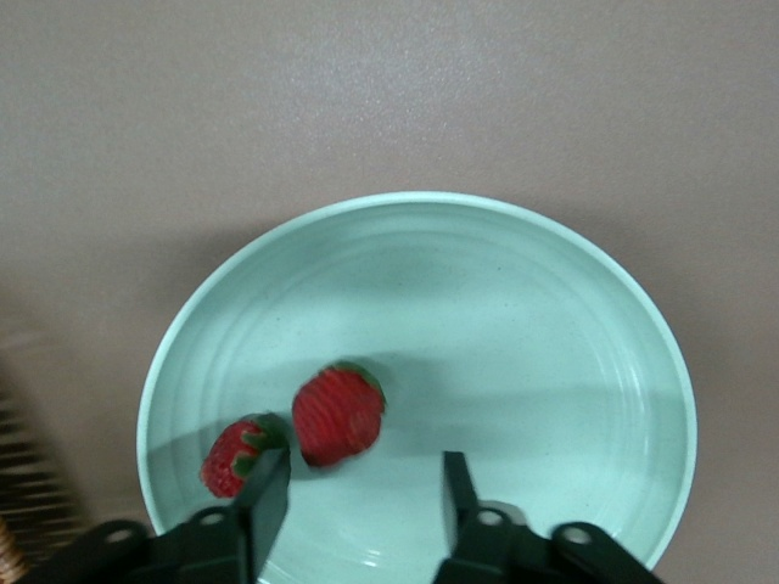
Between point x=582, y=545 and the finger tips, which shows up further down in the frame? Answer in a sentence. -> In the frame, point x=582, y=545 appears further down.
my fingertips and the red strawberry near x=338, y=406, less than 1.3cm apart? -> no
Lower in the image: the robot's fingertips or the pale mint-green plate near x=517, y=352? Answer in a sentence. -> In the image, the robot's fingertips appear lower than the pale mint-green plate near x=517, y=352.
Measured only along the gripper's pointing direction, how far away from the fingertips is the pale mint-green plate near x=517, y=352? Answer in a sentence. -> Depth-wise, along the approach, the pale mint-green plate near x=517, y=352 lies in front of the fingers by 1.9cm.
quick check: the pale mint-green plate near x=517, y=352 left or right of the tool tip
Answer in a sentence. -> To bring the tool in line with the pale mint-green plate near x=517, y=352, nudge it right.
